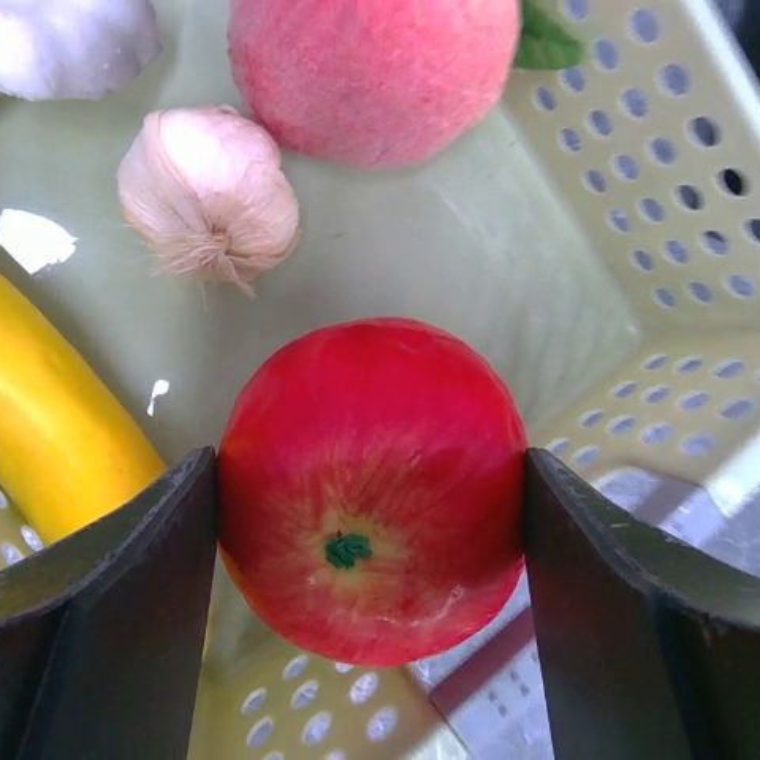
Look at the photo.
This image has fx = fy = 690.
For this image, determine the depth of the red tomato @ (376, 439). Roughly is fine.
Around 12 centimeters.
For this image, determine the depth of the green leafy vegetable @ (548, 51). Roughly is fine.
Around 19 centimeters.
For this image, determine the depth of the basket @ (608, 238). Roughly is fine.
Around 23 centimeters.
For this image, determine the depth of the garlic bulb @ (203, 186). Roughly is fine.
Around 16 centimeters.
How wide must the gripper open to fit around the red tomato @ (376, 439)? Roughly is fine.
Around 6 centimeters across.
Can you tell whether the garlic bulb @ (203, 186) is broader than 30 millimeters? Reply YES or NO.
YES.
